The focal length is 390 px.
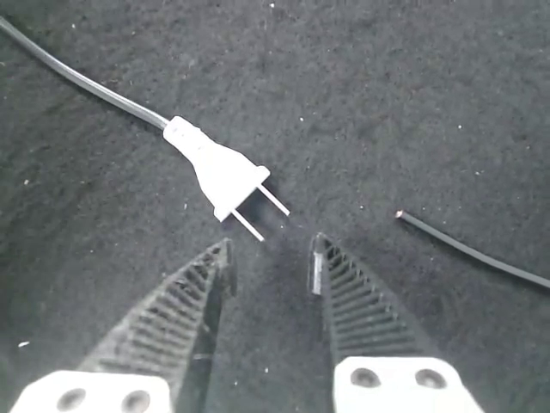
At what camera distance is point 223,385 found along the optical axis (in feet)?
0.459

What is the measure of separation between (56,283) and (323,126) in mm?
114

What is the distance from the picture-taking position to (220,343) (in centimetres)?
14.1

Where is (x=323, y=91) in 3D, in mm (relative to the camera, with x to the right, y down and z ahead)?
(20, -41, 147)

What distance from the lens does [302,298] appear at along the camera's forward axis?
141 mm

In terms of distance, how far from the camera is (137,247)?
14.4 cm

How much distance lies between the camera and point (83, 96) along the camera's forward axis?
0.488 ft

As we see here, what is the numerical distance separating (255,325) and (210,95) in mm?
87

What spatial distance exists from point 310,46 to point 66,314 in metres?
0.134

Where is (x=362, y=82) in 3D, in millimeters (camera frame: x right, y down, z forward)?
(35, -44, 147)

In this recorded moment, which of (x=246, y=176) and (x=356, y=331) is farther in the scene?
(x=246, y=176)

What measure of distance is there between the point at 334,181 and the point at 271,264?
3.9cm

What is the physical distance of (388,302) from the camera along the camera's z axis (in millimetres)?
100

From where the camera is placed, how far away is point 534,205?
0.142 metres

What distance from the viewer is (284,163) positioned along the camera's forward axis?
14.5cm

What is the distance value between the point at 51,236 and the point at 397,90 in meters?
0.140

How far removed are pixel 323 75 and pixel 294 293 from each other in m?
0.082

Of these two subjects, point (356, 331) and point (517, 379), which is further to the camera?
point (517, 379)

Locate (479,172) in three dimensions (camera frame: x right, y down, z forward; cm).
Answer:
(7.7, -1.0, 14.4)

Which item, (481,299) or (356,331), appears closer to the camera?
(356,331)

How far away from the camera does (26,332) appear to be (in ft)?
0.469
